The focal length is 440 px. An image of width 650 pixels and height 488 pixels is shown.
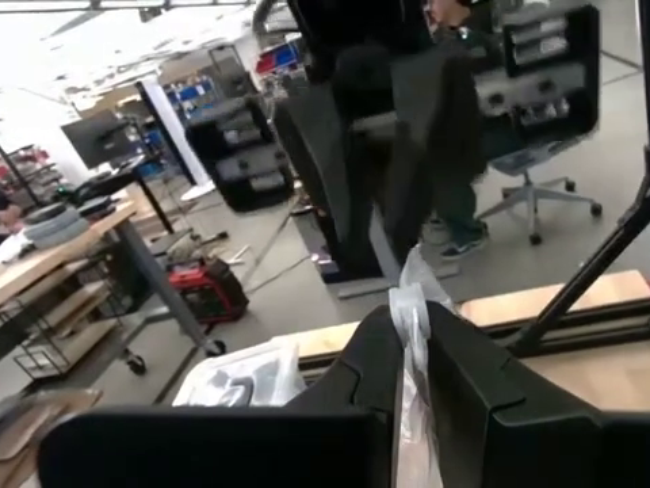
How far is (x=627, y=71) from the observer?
13.015 feet

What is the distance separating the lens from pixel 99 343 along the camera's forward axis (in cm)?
233.3

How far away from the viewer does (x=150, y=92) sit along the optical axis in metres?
3.354

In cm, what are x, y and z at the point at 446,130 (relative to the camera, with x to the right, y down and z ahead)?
(4.6, -4.3, 16.3)

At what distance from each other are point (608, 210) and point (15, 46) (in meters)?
4.811

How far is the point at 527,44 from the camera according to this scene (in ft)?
0.553

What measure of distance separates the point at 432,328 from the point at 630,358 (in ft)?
2.236

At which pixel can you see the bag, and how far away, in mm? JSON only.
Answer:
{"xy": [408, 326], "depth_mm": 95}

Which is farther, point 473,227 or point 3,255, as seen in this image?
point 473,227

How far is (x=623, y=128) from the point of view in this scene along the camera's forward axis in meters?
3.194

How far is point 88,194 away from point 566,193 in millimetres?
3589

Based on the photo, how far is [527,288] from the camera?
206.4 cm

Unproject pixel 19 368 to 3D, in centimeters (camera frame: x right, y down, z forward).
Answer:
(-146.1, 59.8, 223.4)

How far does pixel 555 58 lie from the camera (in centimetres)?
16.9

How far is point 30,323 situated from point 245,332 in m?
1.053

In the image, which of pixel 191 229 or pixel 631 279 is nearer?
pixel 631 279

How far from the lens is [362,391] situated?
0.062m

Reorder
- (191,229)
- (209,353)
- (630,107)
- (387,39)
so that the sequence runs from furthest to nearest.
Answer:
(191,229)
(630,107)
(209,353)
(387,39)
